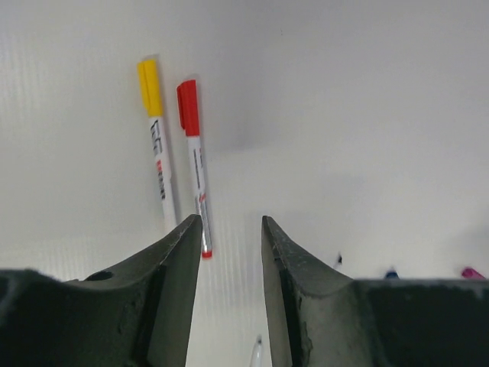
gap fingertips the yellow-ended pen: 0.14 meters.
the red pen cap fingertip range: 0.12 meters.
